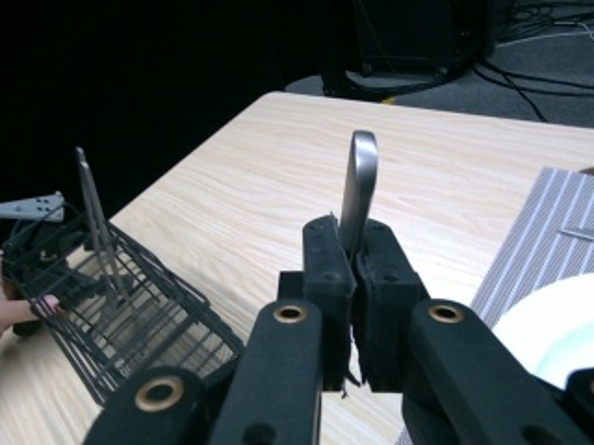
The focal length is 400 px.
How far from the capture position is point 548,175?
39.6 centimetres

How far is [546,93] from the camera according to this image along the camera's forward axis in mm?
1440

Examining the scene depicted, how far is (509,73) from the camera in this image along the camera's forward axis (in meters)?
1.607

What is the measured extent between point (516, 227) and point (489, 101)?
4.476ft

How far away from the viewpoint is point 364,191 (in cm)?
8.2

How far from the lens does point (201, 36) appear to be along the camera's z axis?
1178 millimetres

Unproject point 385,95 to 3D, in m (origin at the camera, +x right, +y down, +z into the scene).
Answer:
(0.383, -0.552, 1.740)

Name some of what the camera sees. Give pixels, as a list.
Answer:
- fork (357, 191)

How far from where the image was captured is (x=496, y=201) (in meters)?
0.396

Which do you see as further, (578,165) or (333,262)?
(578,165)

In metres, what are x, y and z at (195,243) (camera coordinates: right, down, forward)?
(-0.124, 0.026, 0.500)

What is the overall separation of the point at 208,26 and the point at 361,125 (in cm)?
83.9

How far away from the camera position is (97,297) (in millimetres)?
458

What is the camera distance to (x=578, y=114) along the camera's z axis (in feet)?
4.316

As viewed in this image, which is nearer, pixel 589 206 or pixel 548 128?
pixel 589 206

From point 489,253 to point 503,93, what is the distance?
1.431 m

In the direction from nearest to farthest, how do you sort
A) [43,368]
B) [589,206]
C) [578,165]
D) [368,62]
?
[589,206], [578,165], [43,368], [368,62]

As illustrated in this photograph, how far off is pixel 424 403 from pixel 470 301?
287 mm
